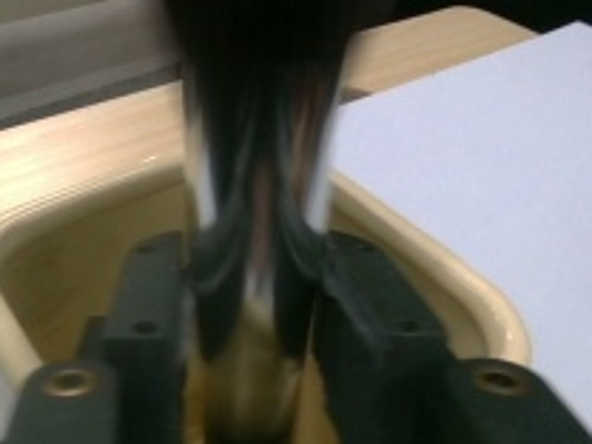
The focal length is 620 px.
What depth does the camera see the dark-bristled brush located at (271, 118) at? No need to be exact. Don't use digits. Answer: Seven centimetres
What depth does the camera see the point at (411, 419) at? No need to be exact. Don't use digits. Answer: Seven centimetres
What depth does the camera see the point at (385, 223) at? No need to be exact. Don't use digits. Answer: Thirteen centimetres
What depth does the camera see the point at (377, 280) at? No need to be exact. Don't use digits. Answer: Nine centimetres
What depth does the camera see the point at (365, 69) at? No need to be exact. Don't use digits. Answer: Forty-eight centimetres
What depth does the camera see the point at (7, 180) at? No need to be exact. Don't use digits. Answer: Thirty-one centimetres
